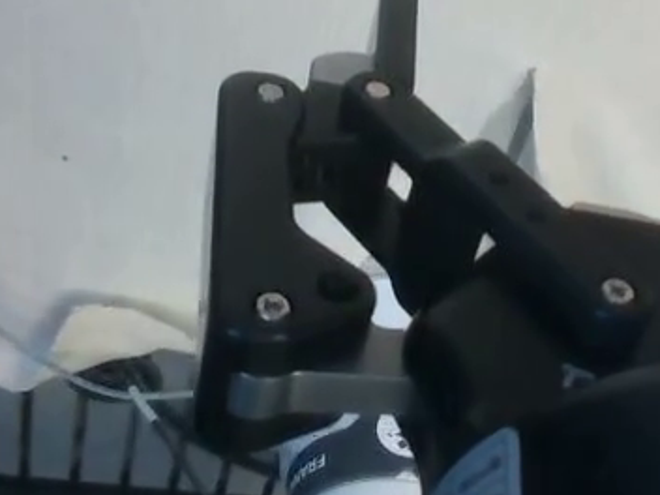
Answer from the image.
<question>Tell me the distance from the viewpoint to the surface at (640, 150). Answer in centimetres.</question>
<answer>Somewhere near 68.3 centimetres.</answer>
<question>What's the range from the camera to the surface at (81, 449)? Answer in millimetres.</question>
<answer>948 millimetres from the camera.</answer>
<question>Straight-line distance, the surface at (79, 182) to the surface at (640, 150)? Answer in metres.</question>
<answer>0.343 metres or so.</answer>
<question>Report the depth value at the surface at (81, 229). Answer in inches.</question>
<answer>The surface at (81, 229) sits about 29.4 inches away.</answer>
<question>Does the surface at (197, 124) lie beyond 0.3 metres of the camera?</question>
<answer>Yes.</answer>
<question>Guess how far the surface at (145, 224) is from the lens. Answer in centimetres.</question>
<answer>It's 74.2 centimetres away.</answer>
